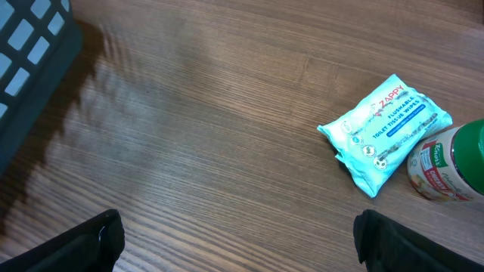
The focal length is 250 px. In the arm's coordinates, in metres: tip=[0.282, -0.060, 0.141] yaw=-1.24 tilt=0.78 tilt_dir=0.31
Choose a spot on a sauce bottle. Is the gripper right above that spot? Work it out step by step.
Sauce bottle: at (446, 159)
Going straight down, the gripper lands at: (237, 221)
Offset right in the image ≈ 0.175 m
Offset up in the image ≈ 0.051 m
Image right, in the arm's axes = (cos(yaw), sin(yaw)) = (cos(-1.24), sin(-1.24)) = (0.325, -0.946)
Image up, in the arm's axes = (-sin(yaw), cos(yaw)) = (0.946, 0.325)
Move = offset right × image right + offset up × image up = 0.175 × (0.325, -0.946) + 0.051 × (0.946, 0.325) = (0.105, -0.149) m
Target = tip + move = (0.282, -0.060) + (0.105, -0.149) = (0.387, -0.209) m
Distance to move = √(0.105² + (-0.149)²) = 0.182 m
Lined up (within 0.02 m)? 0.182 ≥ 0.02, so no
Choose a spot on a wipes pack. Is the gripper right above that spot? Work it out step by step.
Wipes pack: at (373, 135)
Going straight down, the gripper lands at: (237, 221)
Offset right in the image ≈ 0.135 m
Offset up in the image ≈ 0.082 m
Image right, in the arm's axes = (cos(yaw), sin(yaw)) = (cos(-1.24), sin(-1.24)) = (0.325, -0.946)
Image up, in the arm's axes = (-sin(yaw), cos(yaw)) = (0.946, 0.325)
Move = offset right × image right + offset up × image up = 0.135 × (0.325, -0.946) + 0.082 × (0.946, 0.325) = (0.121, -0.101) m
Target = tip + move = (0.282, -0.060) + (0.121, -0.101) = (0.403, -0.161) m
Distance to move = √(0.121² + (-0.101)²) = 0.158 m
Lined up (within 0.02 m)? 0.158 ≥ 0.02, so no
